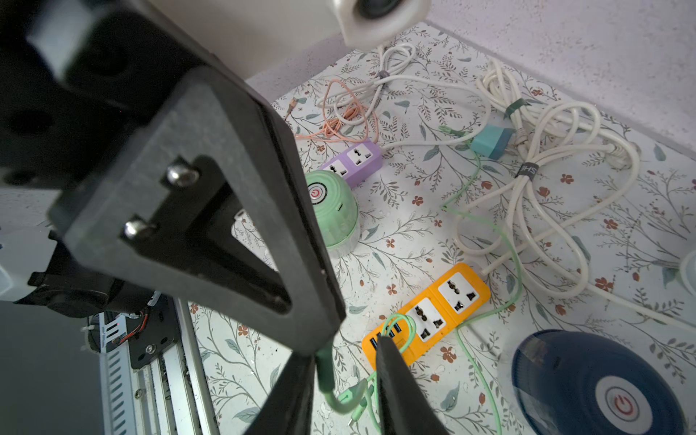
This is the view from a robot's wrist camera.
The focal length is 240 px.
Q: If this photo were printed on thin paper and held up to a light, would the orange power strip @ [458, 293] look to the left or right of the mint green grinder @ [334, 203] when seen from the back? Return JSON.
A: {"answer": "left"}
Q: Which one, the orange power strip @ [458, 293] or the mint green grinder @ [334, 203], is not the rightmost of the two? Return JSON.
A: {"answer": "the mint green grinder"}
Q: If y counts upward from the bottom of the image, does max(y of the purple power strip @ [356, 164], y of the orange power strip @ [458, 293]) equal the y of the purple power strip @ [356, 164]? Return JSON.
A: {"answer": "yes"}
